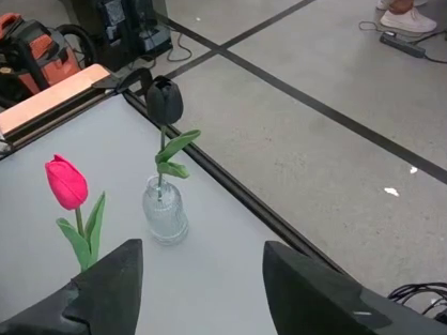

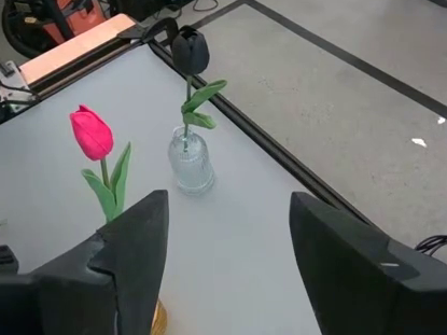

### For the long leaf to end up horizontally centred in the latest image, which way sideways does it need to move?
right

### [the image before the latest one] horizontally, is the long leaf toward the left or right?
left

